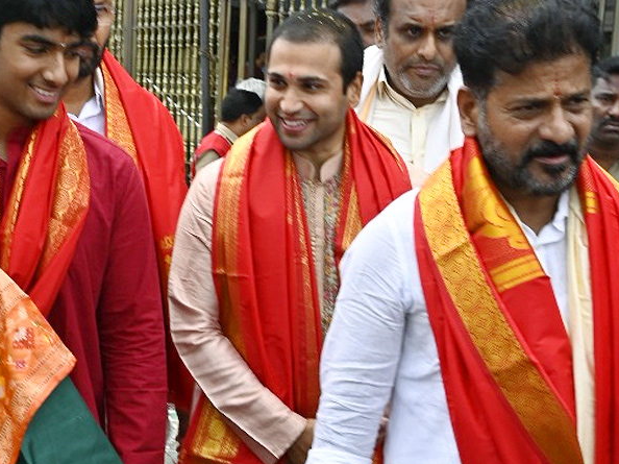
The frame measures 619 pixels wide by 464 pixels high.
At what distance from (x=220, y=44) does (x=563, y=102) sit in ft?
23.7

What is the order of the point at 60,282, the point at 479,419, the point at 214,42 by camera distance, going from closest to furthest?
1. the point at 479,419
2. the point at 60,282
3. the point at 214,42

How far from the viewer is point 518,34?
2.02 m

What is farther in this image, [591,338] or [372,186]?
[372,186]

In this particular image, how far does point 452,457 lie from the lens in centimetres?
199

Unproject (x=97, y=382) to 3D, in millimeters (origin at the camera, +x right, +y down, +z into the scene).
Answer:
(-493, 349, 2692)

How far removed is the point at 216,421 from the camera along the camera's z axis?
2763mm

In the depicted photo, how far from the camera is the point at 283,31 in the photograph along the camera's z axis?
2.89 meters

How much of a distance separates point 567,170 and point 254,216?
90 cm

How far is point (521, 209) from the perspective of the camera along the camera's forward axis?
213cm

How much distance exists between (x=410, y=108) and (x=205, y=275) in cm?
90

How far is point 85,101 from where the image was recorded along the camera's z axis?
3.53m

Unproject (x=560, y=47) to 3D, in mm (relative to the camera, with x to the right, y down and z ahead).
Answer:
(419, -308, 2017)

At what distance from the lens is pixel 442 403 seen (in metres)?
2.01

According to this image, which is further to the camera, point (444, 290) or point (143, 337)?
point (143, 337)

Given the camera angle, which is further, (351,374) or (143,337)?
(143,337)

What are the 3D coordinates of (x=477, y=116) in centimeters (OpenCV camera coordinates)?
(30, -20, 212)

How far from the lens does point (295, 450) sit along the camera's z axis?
263cm

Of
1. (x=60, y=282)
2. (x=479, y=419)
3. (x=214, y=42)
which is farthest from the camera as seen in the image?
(x=214, y=42)

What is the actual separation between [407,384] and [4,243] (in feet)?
3.15

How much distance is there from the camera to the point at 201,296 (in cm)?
281

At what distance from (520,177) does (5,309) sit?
3.13 feet

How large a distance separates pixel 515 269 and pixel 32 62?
1161 mm
